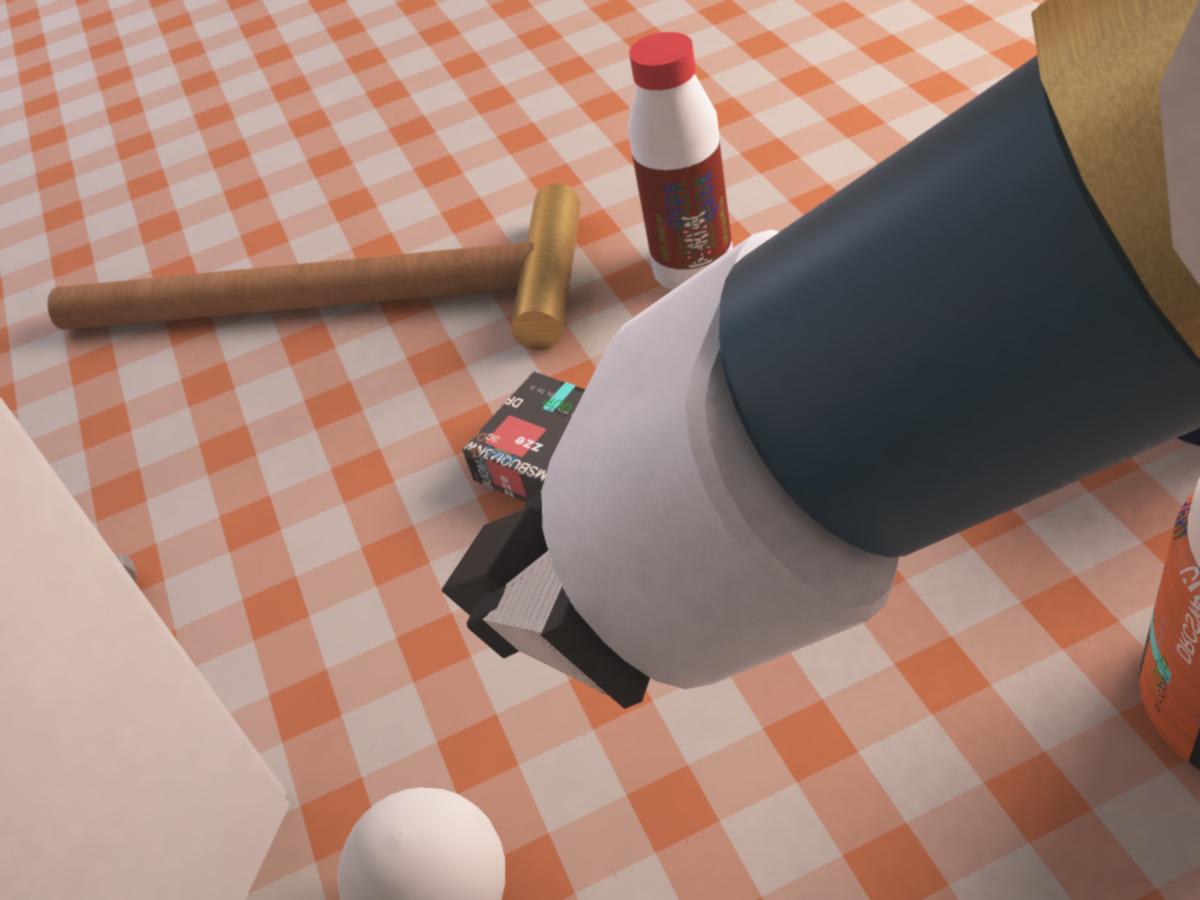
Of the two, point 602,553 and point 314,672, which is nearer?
point 602,553

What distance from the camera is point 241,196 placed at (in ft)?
2.627

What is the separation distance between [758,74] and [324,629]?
46.1 cm

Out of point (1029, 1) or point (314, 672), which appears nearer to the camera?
point (314, 672)

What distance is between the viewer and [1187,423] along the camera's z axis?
0.191 metres

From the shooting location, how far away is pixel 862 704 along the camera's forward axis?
18.59 inches

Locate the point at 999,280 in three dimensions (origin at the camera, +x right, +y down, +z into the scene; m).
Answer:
(0.059, -0.025, 0.183)

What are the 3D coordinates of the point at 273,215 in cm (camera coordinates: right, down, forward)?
(-20.4, -14.7, 77.9)

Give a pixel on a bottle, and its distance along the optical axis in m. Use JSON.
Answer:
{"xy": [676, 160], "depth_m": 0.599}

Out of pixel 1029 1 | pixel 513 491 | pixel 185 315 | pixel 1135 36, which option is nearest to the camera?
pixel 1135 36

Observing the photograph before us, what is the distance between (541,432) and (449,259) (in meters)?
0.149

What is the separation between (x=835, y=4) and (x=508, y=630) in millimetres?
688

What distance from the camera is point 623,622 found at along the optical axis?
22.7cm

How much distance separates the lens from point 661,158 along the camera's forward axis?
599 millimetres

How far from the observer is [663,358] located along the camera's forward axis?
236 mm

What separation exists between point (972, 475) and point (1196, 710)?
260 millimetres

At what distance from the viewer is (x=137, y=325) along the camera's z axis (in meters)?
0.723

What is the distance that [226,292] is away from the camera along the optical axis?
69.4 centimetres
